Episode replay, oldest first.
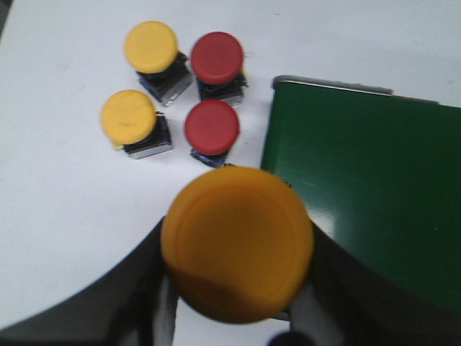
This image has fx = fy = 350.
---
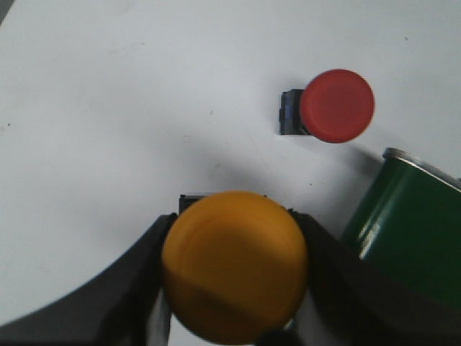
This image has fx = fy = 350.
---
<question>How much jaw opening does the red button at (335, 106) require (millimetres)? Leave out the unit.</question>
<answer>36</answer>
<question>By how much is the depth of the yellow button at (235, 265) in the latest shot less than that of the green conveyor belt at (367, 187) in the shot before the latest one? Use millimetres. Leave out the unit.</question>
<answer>139</answer>
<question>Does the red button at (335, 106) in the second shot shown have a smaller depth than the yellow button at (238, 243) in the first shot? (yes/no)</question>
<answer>no</answer>
